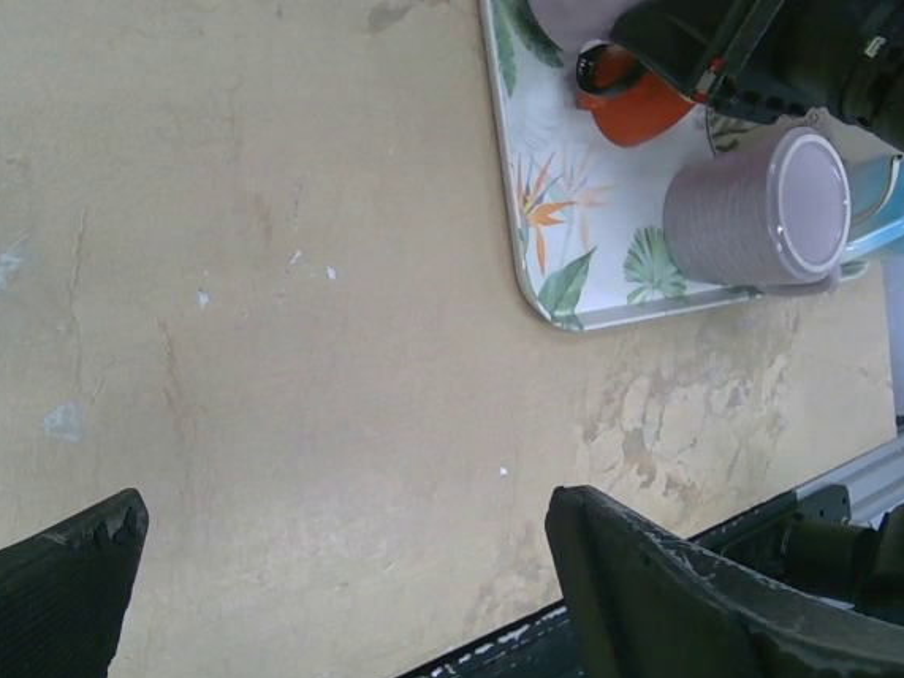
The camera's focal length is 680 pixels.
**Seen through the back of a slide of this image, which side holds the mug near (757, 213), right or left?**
left

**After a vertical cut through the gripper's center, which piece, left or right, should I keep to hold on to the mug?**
right

